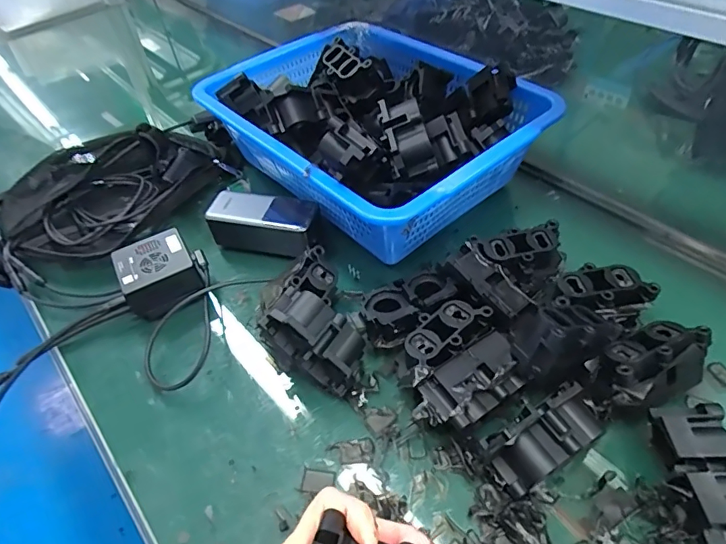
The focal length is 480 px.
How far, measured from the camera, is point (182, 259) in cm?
51.1

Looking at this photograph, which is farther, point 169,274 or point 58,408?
point 58,408

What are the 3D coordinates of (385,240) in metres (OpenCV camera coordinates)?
(0.023, -0.032, 0.495)

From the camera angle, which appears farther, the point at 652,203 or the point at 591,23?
the point at 591,23

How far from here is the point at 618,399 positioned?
390 millimetres

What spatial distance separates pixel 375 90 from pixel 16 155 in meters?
0.63

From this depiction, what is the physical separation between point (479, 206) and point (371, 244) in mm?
158

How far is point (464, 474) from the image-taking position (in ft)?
1.30

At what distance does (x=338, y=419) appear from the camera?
0.43 m

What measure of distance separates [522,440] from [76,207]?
0.62 metres

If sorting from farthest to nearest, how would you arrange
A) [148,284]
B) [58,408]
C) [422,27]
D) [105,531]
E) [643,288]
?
[58,408]
[105,531]
[422,27]
[148,284]
[643,288]

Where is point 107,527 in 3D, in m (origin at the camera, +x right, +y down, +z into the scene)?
(-0.608, 0.608, 1.136)

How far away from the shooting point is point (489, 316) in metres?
0.44

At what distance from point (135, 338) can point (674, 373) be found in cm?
52.2

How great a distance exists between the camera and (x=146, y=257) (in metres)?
0.52

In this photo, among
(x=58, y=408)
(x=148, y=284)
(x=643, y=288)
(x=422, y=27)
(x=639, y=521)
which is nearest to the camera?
(x=639, y=521)

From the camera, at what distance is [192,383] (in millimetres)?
468

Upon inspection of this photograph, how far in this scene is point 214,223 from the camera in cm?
56.4

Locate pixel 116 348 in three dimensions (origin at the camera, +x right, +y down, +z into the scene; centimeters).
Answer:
(-26.3, 8.2, 50.9)

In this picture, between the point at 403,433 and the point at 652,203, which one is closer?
the point at 403,433

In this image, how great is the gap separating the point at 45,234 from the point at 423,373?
1.782 ft

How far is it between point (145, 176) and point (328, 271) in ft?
1.18

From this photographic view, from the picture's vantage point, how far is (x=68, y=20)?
1.24 metres
